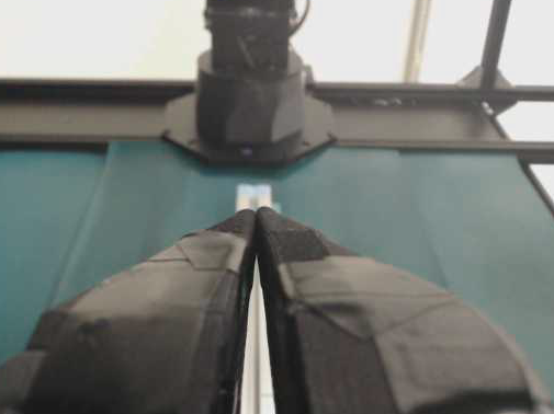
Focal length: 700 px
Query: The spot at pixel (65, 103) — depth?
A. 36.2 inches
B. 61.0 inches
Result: A
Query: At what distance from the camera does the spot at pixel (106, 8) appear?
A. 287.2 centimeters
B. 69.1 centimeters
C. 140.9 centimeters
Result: C
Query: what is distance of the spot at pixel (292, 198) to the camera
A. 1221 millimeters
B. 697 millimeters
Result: B
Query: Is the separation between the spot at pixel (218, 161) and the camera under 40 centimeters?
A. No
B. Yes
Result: A
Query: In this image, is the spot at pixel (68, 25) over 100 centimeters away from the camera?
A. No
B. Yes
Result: B
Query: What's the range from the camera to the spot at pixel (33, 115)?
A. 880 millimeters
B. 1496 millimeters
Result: A
